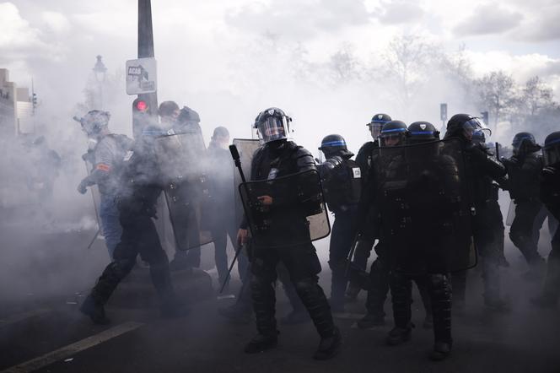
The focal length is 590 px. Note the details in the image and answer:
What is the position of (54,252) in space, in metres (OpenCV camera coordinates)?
(-3.60, 1.06, 9.39)

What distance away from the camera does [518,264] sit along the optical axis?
7730 millimetres

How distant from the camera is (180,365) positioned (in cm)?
416

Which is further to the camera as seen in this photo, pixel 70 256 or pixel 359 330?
pixel 70 256

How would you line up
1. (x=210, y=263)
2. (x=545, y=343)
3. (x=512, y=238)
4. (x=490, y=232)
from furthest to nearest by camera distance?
(x=210, y=263)
(x=512, y=238)
(x=490, y=232)
(x=545, y=343)

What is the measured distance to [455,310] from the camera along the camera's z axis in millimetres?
5332

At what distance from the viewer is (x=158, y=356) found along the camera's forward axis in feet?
14.4

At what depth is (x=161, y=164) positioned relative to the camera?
5.48m

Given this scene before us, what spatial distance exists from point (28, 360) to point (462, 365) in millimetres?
3113

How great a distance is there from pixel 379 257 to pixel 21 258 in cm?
607

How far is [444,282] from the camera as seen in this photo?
13.6 ft

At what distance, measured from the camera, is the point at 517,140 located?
23.9 feet

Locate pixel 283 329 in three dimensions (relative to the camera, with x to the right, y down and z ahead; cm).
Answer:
(3, 122, 502)

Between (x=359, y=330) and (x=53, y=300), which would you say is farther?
(x=53, y=300)

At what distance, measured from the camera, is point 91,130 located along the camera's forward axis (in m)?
6.55

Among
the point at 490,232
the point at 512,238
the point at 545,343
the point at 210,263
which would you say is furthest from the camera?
the point at 210,263

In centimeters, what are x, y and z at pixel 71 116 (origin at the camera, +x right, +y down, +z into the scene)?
(-518, -175, 1461)

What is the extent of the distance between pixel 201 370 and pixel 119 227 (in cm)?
317

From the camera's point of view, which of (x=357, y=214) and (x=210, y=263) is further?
(x=210, y=263)

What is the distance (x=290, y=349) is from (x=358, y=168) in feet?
6.47

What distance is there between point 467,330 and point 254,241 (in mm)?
1926

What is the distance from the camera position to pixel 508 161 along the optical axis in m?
6.82

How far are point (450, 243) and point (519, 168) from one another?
3.11m
